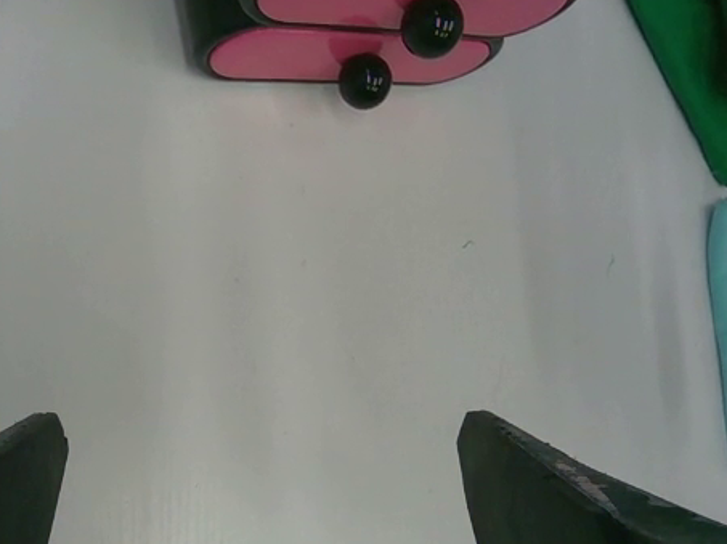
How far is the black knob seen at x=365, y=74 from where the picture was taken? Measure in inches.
14.7

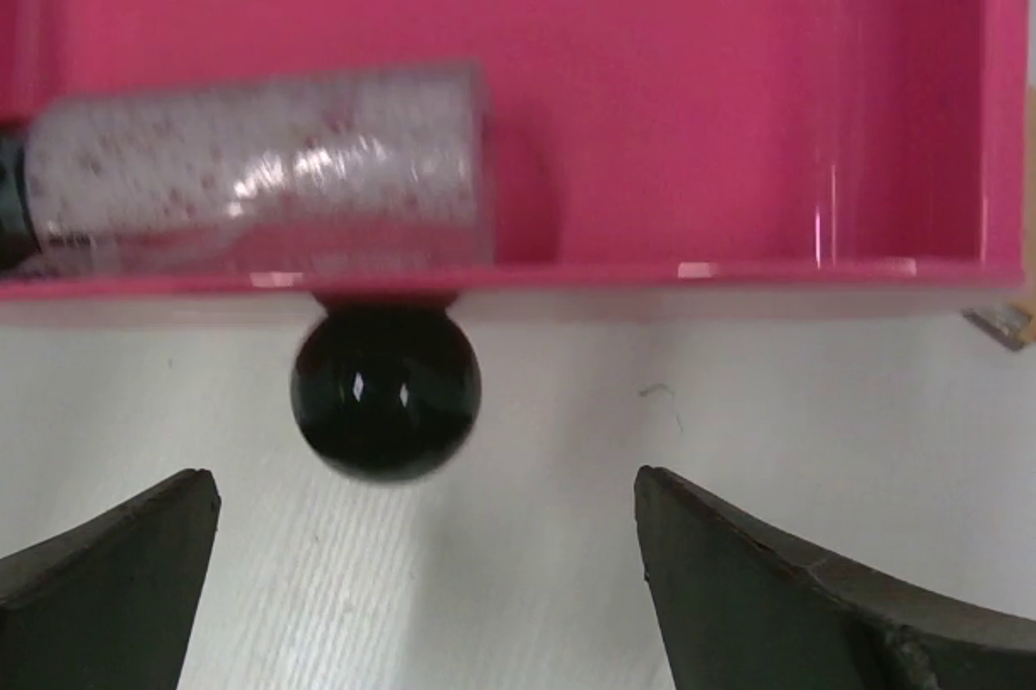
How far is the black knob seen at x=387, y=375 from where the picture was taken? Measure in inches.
4.3

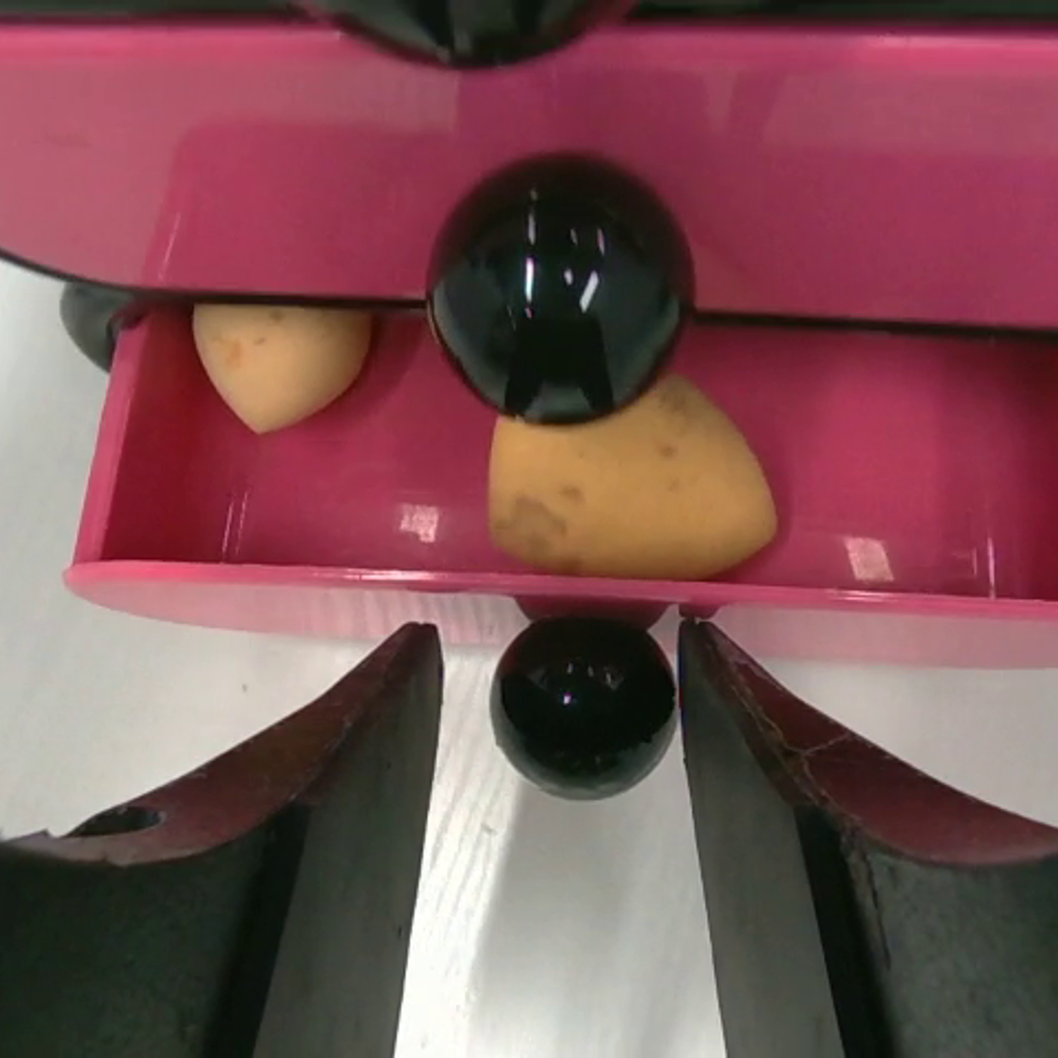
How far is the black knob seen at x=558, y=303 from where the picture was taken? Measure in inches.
3.8

